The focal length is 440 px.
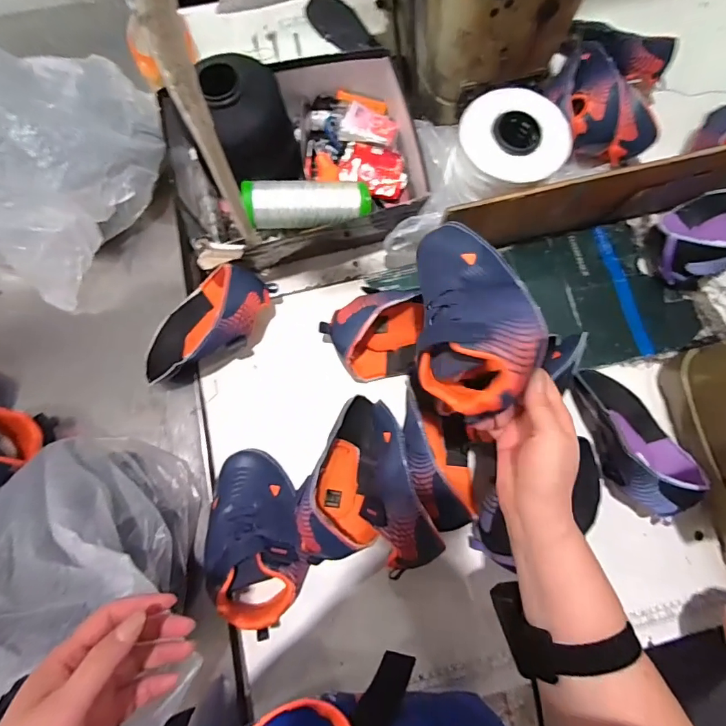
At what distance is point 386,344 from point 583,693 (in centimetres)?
38.5

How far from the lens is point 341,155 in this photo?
2.082ft

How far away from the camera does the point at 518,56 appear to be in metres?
0.580

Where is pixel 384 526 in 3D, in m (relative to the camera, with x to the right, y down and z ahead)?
(0.023, 0.168, 0.469)

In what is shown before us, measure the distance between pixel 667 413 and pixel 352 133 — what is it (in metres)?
0.578

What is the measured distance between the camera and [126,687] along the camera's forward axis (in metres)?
0.360

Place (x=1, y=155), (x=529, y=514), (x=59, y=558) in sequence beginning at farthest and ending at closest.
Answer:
(x=1, y=155) → (x=59, y=558) → (x=529, y=514)

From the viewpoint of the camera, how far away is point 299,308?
2.016 feet

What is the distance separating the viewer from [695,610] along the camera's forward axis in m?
0.551

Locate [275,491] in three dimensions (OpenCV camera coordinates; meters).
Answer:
(-0.106, 0.155, 0.553)

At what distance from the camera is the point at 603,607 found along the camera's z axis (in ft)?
1.101

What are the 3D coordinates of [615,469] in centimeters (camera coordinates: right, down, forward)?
(30.3, 12.6, 53.0)

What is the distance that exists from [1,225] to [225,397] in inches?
12.93

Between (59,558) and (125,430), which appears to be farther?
(125,430)

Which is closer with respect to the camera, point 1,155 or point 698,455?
point 1,155

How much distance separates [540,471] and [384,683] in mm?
260

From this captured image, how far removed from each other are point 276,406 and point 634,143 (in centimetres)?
63.9

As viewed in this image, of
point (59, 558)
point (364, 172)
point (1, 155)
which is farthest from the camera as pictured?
point (364, 172)

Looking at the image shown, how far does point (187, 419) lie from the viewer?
0.593 m

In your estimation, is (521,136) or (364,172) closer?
(521,136)

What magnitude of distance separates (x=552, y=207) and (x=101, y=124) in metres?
0.567

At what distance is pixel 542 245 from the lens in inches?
24.82

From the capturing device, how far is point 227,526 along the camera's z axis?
20.60 inches
